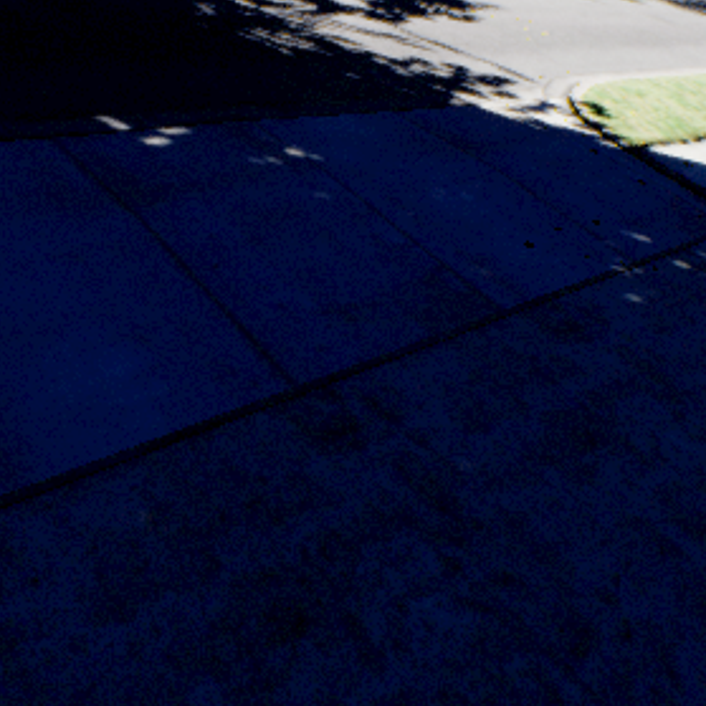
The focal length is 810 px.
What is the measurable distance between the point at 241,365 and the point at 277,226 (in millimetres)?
1699

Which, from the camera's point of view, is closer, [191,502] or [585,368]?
[191,502]

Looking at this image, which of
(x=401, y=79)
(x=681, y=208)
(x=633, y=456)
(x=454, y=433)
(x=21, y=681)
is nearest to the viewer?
(x=21, y=681)

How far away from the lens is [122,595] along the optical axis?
138 inches

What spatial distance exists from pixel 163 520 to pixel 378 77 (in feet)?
25.1

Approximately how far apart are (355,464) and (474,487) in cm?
68

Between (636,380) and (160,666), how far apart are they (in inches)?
160

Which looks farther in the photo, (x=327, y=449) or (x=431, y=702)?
(x=327, y=449)

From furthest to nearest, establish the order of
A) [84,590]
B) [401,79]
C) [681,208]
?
[401,79]
[681,208]
[84,590]

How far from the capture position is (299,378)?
4.97 meters

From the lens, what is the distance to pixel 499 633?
405 centimetres

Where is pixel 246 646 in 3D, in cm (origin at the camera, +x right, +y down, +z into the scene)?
(-46, 118, 354)

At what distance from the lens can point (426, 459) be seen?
4.79m

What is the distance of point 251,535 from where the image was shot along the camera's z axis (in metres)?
3.97

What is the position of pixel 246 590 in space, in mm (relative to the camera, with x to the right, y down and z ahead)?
(-492, 1015, 3739)

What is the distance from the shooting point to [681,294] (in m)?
7.55

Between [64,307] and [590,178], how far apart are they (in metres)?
6.39

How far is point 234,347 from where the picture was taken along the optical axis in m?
4.96

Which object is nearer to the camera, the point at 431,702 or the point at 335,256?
the point at 431,702

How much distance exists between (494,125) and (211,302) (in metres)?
5.78

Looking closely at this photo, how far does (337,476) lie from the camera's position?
4.45 metres

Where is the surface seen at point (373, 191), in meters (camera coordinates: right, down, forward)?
(0.16, -1.48, 7.20)

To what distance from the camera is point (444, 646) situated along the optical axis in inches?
153
